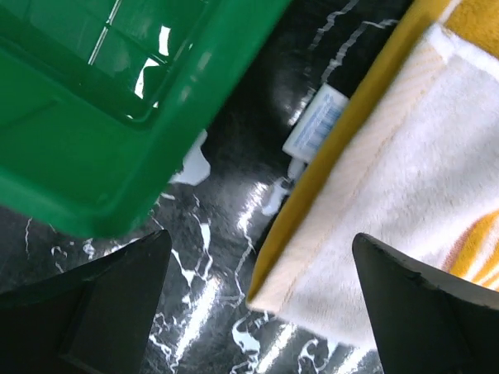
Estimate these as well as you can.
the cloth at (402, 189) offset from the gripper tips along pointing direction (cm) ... 2
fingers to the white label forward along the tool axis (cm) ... 5
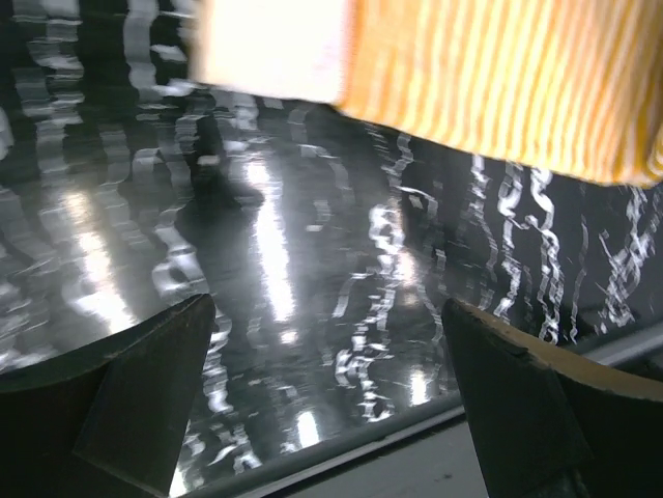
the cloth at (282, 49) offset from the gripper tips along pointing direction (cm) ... 17
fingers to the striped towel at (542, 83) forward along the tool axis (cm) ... 24
